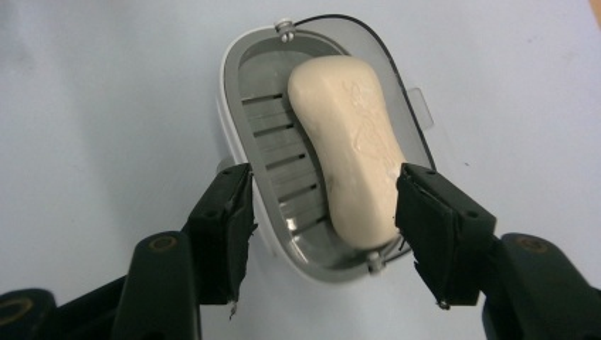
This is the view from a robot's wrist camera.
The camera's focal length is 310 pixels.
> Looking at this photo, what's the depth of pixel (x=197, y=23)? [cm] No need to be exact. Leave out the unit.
19
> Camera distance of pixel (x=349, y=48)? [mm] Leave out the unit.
190
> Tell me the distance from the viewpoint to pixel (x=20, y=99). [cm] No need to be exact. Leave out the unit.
18
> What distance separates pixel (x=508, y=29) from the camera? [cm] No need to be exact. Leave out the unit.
21
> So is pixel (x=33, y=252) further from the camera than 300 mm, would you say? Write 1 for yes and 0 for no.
0
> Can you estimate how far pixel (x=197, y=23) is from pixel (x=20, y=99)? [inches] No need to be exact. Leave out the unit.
4
